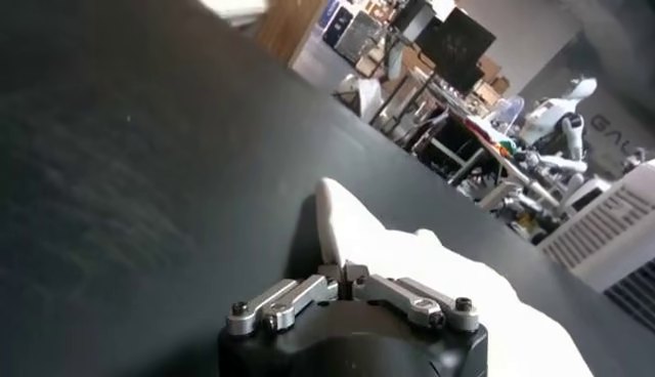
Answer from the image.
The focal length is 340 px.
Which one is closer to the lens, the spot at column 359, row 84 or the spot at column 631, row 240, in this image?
The spot at column 631, row 240.

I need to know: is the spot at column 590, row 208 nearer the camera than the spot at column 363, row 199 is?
No.

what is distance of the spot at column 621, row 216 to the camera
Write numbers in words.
Four feet.

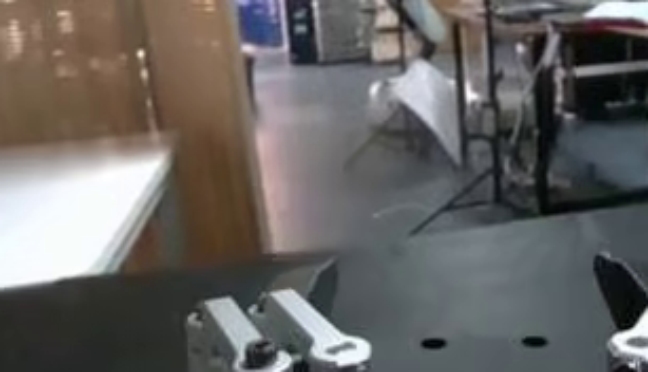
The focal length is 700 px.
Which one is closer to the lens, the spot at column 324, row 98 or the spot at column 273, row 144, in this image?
The spot at column 273, row 144.

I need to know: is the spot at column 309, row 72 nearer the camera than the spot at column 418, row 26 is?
No.

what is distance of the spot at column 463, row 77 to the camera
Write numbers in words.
Eleven feet.

